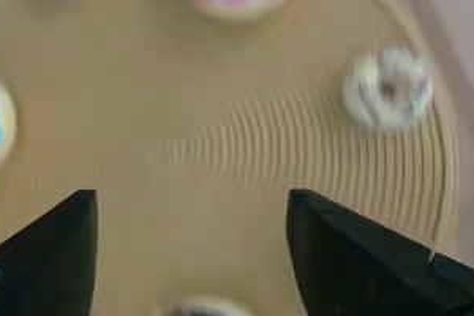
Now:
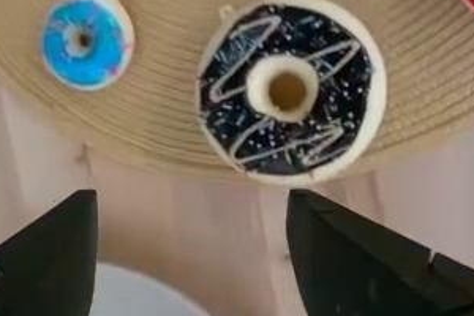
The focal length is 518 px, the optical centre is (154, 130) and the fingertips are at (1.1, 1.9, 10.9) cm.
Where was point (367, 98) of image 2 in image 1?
out of view
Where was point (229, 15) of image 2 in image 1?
[157, 313]
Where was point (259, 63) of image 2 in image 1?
out of view
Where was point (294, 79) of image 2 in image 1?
out of view
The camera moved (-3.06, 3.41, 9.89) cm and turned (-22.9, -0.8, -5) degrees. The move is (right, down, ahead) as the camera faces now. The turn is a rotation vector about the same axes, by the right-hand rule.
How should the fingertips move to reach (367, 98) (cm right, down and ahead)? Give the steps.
Same point in image 1: out of view, so can't triangulate
Depth ≈ 20.9 cm
Right of the camera = (x − centre x) × depth / focal length = (367 − 154) × 20.9 / 518 = 8.6 cm
Down from the camera = (y − centre y) × depth / focal length = (98 − 130) × 20.9 / 518 = -1.3 cm
Offset = (right, down, depth) − fingertips = (8.6, -1.3, 20.9) − (1.1, 1.9, 10.9) = (7.5, -3.2, 10.0) cm
Between the fingers? no
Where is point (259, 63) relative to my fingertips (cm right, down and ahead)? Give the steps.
Same point in image 1: out of view, so can't triangulate
Depth ≈ 21.9 cm
Right of the camera = (x − centre x) × depth / focal length = (259 − 154) × 21.9 / 518 = 4.4 cm
Down from the camera = (y − centre y) × depth / focal length = (63 − 130) × 21.9 / 518 = -2.8 cm
Offset = (right, down, depth) − fingertips = (4.4, -2.8, 21.9) − (1.1, 1.9, 10.9) = (3.3, -4.7, 11.0) cm
Between the fingers? no
